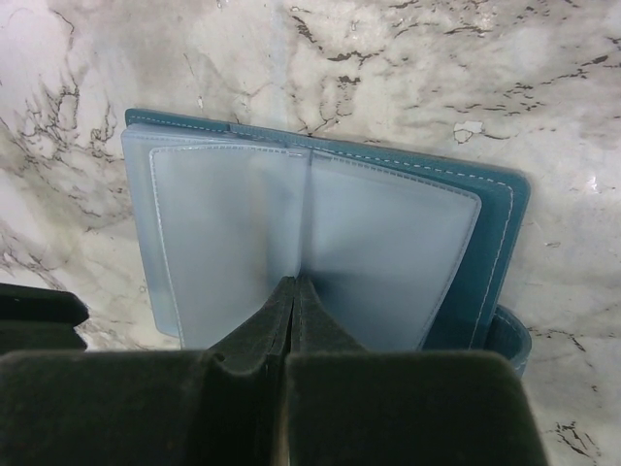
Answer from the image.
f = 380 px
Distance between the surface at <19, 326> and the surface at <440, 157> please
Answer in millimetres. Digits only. 153
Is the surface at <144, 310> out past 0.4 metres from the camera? no
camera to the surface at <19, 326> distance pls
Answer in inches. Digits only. 5.3
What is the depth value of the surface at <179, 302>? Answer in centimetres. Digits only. 17.3
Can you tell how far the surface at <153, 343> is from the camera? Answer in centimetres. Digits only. 24.0
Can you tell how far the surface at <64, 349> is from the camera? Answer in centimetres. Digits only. 14.2
